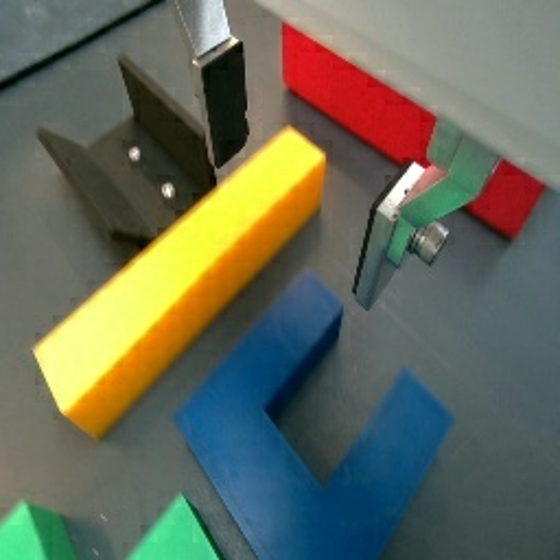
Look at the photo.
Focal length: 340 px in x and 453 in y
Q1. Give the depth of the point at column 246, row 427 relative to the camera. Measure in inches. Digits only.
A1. 7

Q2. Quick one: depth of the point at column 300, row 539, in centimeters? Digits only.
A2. 15

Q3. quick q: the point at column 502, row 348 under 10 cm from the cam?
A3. no

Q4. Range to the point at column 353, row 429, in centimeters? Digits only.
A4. 20

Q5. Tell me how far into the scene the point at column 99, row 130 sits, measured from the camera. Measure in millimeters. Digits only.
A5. 330

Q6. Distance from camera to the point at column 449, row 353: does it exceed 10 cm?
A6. yes

